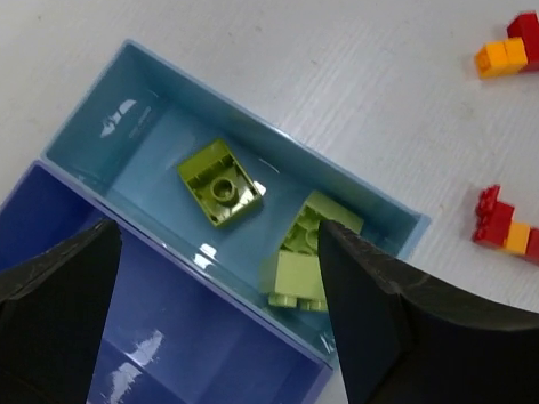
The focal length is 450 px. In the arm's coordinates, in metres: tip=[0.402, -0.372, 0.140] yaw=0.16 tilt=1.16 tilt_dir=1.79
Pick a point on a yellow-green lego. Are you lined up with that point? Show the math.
Yellow-green lego: pixel (212, 174)
Going straight down, the gripper lands at: (249, 259)
Gap right in the image ≈ -0.018 m
Gap up in the image ≈ 0.047 m
Image right, in the arm's axes = (cos(yaw), sin(yaw)) = (cos(0.16), sin(0.16)) = (0.987, 0.159)
Image up, in the arm's axes = (-sin(yaw), cos(yaw)) = (-0.159, 0.987)
Move = gap right · image right + gap up · image up = -0.018 · (0.987, 0.159) + 0.047 · (-0.159, 0.987) = (-0.025, 0.044) m
Target = tip + move = (0.402, -0.372) + (-0.025, 0.044) = (0.377, -0.328) m
Length of the move = √((-0.025)² + 0.044²) = 0.051 m
Lined up (within 0.02 m)? 0.051 ≥ 0.02, so no
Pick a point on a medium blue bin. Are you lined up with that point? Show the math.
Medium blue bin: pixel (195, 371)
Going straight down, the gripper lands at: (249, 259)
Gap right in the image ≈ -0.032 m
Gap up in the image ≈ -0.062 m
Image right, in the arm's axes = (cos(yaw), sin(yaw)) = (cos(0.16), sin(0.16)) = (0.987, 0.159)
Image up, in the arm's axes = (-sin(yaw), cos(yaw)) = (-0.159, 0.987)
Move = gap right · image right + gap up · image up = -0.032 · (0.987, 0.159) + (-0.062) · (-0.159, 0.987) = (-0.022, -0.066) m
Target = tip + move = (0.402, -0.372) + (-0.022, -0.066) = (0.380, -0.438) m
Length of the move = √((-0.022)² + (-0.066)²) = 0.070 m
Lined up (within 0.02 m)? 0.070 ≥ 0.02, so no
